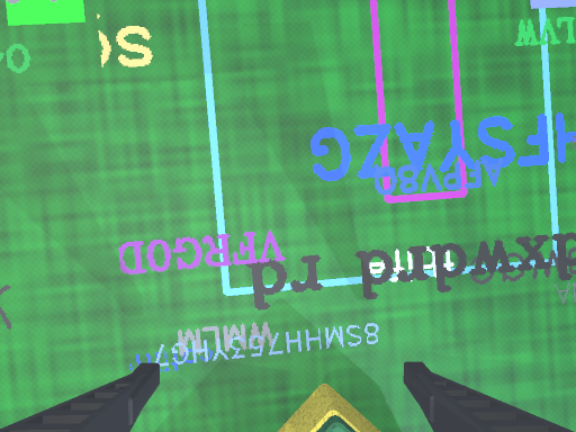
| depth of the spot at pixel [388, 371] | 0.145 meters |
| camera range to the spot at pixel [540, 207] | 0.148 meters |
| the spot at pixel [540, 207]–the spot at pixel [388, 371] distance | 0.100 meters |
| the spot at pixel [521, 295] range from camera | 0.148 meters |
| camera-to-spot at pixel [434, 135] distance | 0.144 meters |
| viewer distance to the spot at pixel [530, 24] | 0.146 meters |
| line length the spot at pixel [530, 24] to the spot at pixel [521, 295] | 0.120 meters |
